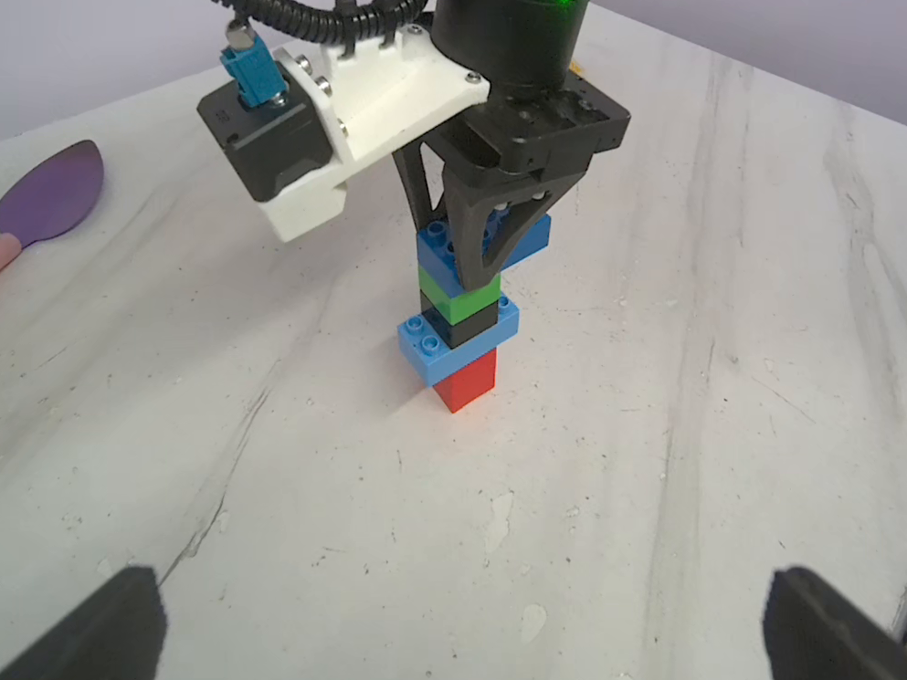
From the lens, the green brick is about 31.4 cm away.
The horizontal offset in the image from the tool tip to the green brick is 0.3 cm left.
